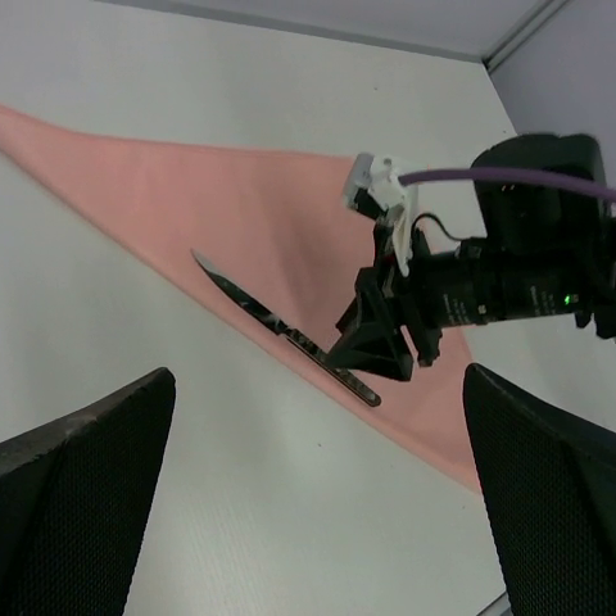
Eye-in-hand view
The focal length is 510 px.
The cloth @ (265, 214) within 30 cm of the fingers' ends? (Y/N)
N
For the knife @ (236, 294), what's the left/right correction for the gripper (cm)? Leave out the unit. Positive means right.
-7.5
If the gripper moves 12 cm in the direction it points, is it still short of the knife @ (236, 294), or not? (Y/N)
Y
